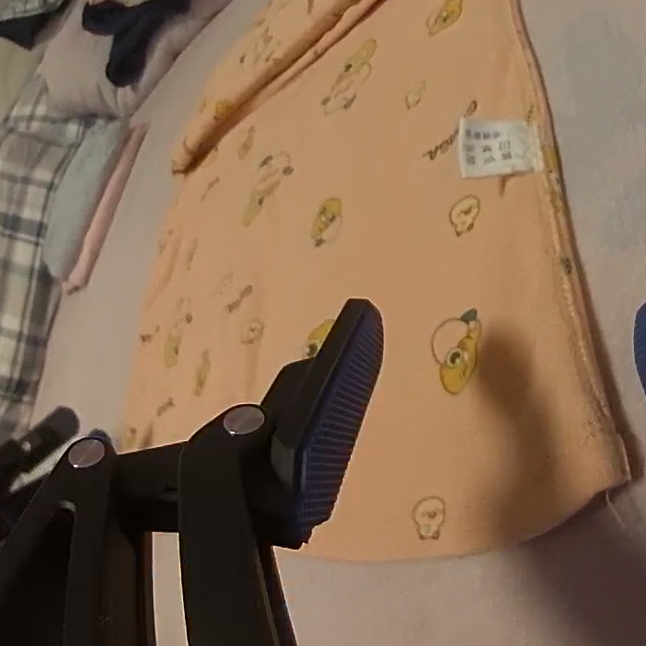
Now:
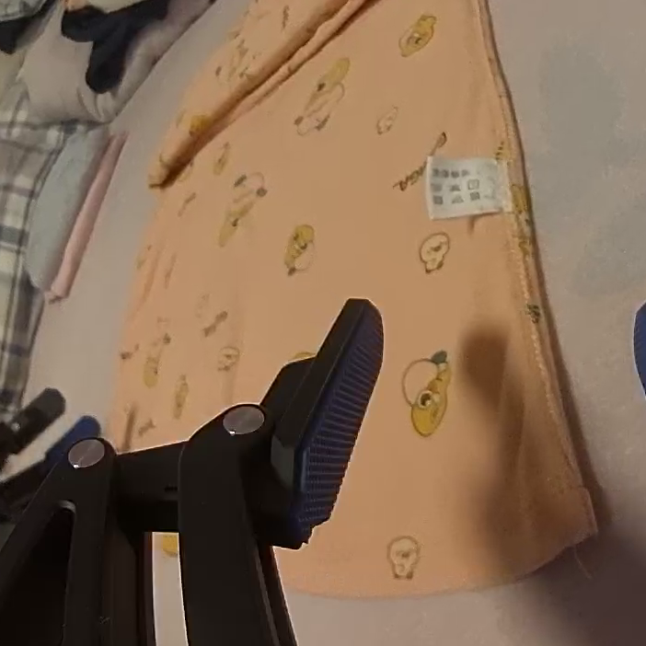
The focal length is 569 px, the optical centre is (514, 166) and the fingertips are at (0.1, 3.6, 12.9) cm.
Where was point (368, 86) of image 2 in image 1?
[396, 64]
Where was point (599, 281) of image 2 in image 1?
[627, 233]
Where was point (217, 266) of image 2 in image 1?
[241, 244]
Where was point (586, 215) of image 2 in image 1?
[614, 171]
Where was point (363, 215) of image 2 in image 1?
[391, 185]
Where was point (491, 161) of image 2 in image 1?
[522, 123]
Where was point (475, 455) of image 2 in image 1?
[502, 413]
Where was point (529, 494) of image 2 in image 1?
[560, 444]
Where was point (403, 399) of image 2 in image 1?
[432, 359]
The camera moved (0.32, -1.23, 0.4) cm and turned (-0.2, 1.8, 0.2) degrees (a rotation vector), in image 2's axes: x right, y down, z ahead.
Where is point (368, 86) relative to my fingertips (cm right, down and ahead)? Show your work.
Match in image 1: (396, 64)
Lens distortion: small
Without the rotation = (396, 64) rotated by (0.2, -1.8, -0.2) degrees = (377, 62)
Disparity in y = 62 - 86 = -24 px
Pixels from centre = 62 - 166 = -104 px
Depth = (focal length · move down - pixels from centre · move ahead) / disparity = (569 · (-1.23) - (-104) · 0.4) / (-24) = (-699.87 - (-41.6)) / (-24) = -658.27 / (-24) = 27.4 cm
Right of the camera ≈ -7.3 cm
Down from the camera ≈ -4.0 cm
Offset = (right, down, depth) - fingertips = (-7.3, -4.0, 27.4) - (0.1, 3.6, 12.9) = (-7.4, -7.6, 14.5) cm
Between the fingers? no
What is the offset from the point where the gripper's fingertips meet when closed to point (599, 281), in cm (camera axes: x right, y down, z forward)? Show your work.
Match in image 1: (627, 233)
Lens distortion: small
Without the rotation = (627, 233) rotated by (0.2, -1.8, -0.2) degrees = (609, 230)
Disparity in y = 230 - 281 = -51 px
Pixels from centre = 230 - 166 = 64 px
Depth = (focal length · move down - pixels from centre · move ahead) / disparity = (569 · (-1.23) - 64 · 0.4) / (-51) = (-699.87 - 25.6) / (-51) = -725.47 / (-51) = 14.2 cm
Right of the camera = (x - centre x) · depth / focal length = (599 - 514) · 14.2 / 569 = 2.1 cm
Down from the camera = (y - centre y) · depth / focal length = (281 - 166) · 14.2 / 569 = 2.9 cm
Offset = (right, down, depth) - fingertips = (2.1, 2.9, 14.2) - (0.1, 3.6, 12.9) = (2.0, -0.7, 1.3) cm
Between the fingers? maybe
